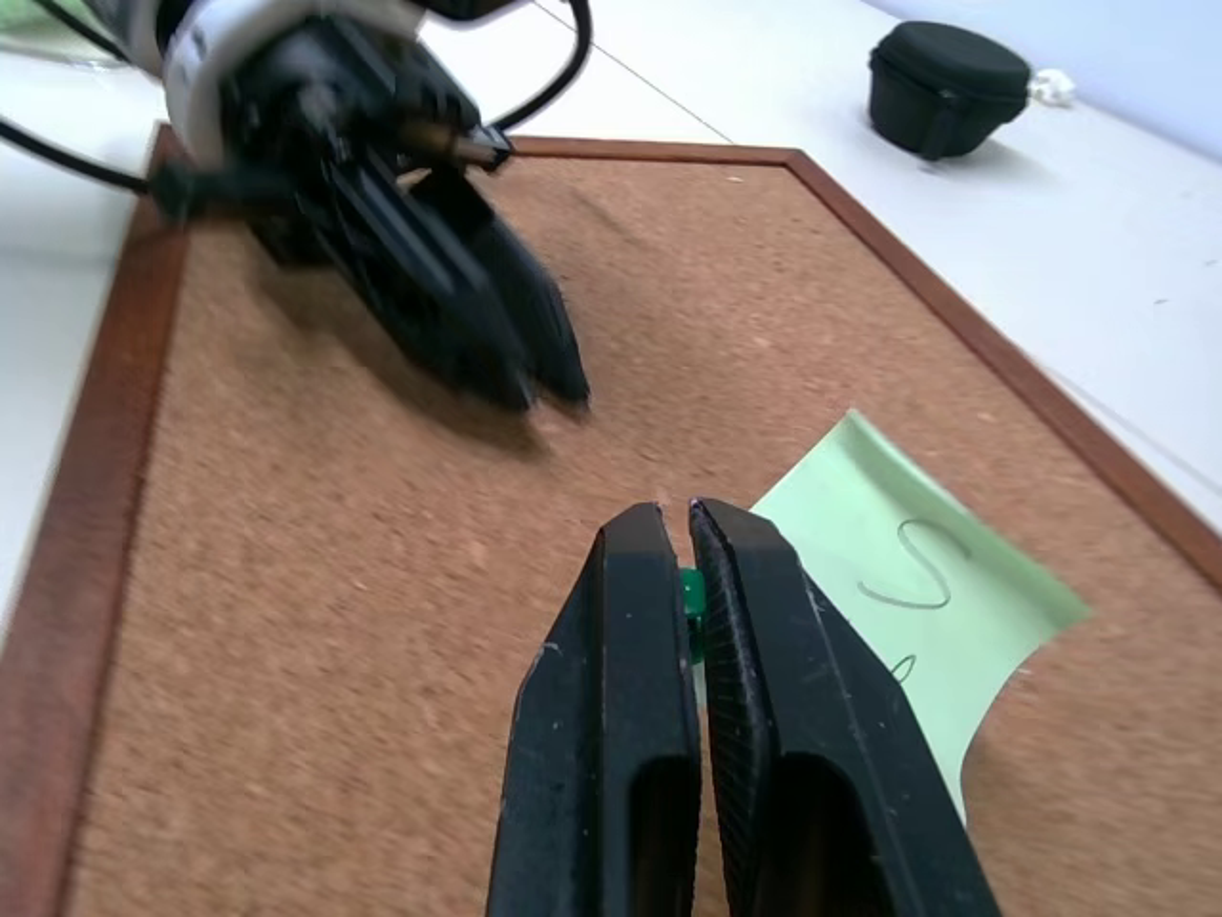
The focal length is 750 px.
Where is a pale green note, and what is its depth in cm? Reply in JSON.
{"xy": [951, 606], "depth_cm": 16.4}
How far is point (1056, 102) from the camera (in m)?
0.58
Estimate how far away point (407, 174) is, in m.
0.20
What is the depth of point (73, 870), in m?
0.11
